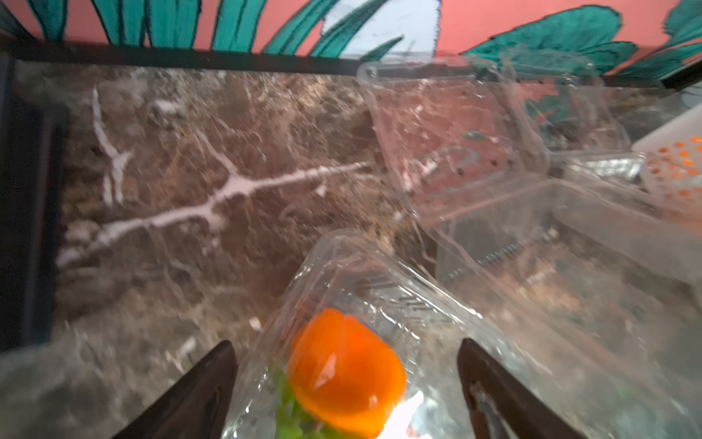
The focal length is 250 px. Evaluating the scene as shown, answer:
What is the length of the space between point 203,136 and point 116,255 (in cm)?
8.4

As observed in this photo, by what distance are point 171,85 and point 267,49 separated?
0.289 feet

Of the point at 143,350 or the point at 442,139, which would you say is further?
the point at 442,139

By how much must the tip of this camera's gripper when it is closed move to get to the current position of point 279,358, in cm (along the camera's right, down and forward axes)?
(-4.1, 3.5, 5.8)

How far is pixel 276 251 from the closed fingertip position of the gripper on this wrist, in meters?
0.090

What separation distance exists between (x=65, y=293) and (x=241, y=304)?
3.43 inches

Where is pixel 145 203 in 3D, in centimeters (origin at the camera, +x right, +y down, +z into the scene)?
(-12.1, -0.5, 14.9)

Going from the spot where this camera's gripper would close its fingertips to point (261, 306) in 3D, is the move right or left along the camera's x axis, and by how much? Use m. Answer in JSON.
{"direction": "left", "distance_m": 0.053}

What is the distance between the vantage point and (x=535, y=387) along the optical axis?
207 millimetres

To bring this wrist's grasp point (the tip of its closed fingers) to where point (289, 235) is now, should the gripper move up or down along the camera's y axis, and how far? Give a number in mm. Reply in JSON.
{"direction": "up", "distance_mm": 36}

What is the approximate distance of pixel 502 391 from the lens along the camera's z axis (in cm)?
7.0

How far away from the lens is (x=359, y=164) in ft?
0.665

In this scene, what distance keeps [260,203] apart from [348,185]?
67mm

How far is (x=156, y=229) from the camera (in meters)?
0.148

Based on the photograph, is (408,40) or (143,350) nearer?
(143,350)

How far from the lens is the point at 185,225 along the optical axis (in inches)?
6.05

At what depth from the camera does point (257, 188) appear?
172 millimetres

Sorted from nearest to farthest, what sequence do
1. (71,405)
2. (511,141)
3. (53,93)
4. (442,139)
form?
(71,405) < (53,93) < (442,139) < (511,141)

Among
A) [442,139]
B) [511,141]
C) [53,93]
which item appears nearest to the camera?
[53,93]

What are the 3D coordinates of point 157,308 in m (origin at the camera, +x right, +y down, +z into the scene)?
(-0.106, 0.051, 0.140)

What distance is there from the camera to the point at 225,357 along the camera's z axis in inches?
3.41

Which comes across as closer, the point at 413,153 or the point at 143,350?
the point at 143,350

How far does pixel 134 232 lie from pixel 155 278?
29 mm

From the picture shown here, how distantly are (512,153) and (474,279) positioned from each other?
5.65 inches

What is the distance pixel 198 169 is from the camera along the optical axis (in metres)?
0.163

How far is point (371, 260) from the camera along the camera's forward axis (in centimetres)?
18.8

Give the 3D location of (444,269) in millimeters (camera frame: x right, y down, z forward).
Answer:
(83, 44, 206)
